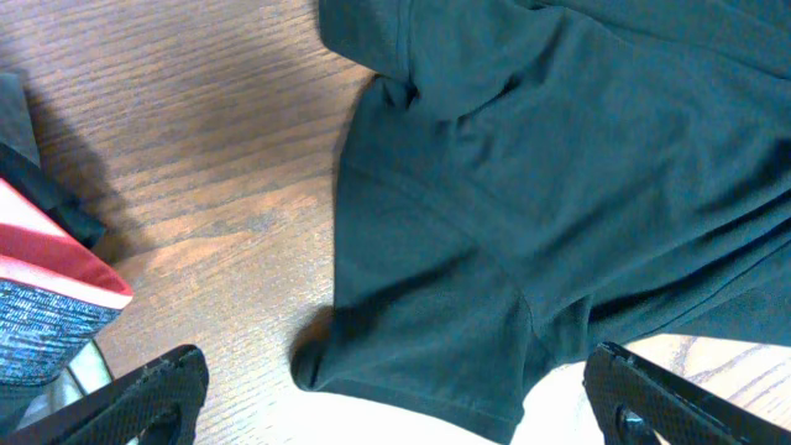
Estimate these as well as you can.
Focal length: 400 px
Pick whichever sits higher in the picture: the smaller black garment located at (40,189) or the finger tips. the smaller black garment located at (40,189)
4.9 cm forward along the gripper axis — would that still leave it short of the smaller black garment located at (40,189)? yep
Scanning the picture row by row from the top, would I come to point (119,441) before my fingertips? nope
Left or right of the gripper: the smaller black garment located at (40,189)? left
